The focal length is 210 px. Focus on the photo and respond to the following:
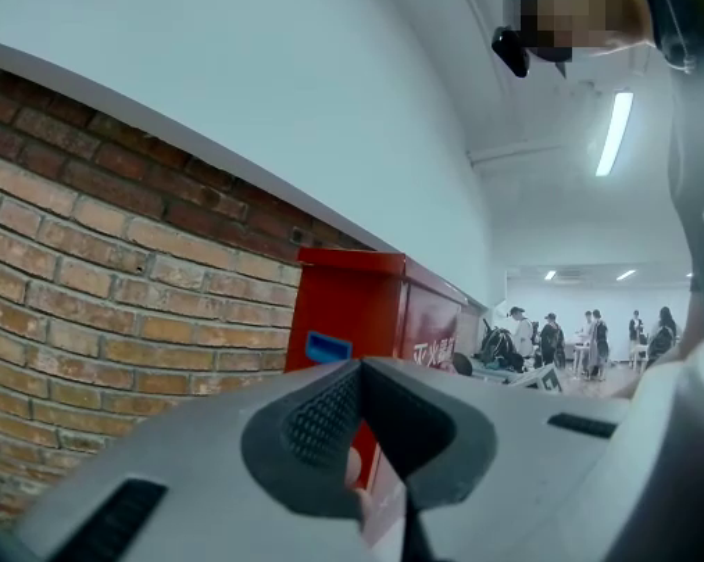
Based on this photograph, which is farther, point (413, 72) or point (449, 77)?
point (449, 77)

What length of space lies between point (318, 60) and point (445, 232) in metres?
0.988

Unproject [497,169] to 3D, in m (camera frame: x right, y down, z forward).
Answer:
(1.652, -1.221, 1.861)

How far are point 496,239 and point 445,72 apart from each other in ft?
8.547

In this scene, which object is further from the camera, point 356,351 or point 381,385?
point 356,351

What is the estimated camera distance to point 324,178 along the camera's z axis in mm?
442

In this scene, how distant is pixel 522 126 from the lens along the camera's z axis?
4.223 feet

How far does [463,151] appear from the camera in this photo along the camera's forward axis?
58.37 inches

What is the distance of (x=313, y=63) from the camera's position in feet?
1.174

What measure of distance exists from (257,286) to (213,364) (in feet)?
0.676

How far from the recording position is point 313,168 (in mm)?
416

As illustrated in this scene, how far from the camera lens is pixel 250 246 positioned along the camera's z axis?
18.47 inches

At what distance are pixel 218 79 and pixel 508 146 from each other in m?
2.234

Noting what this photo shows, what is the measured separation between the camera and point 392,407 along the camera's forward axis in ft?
0.295

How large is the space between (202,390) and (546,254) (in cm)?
383.3

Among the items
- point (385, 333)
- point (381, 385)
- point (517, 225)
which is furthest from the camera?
point (517, 225)

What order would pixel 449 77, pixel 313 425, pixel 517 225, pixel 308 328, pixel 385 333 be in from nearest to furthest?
1. pixel 313 425
2. pixel 385 333
3. pixel 308 328
4. pixel 449 77
5. pixel 517 225

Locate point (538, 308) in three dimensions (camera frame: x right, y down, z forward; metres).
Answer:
(3.627, 0.651, 3.311)

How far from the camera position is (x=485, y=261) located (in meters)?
2.262

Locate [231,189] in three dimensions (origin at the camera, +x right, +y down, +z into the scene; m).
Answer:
(-0.280, -0.203, 0.417)

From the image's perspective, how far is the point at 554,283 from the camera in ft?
10.520

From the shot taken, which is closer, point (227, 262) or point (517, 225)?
point (227, 262)

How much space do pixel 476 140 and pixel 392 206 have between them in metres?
1.892
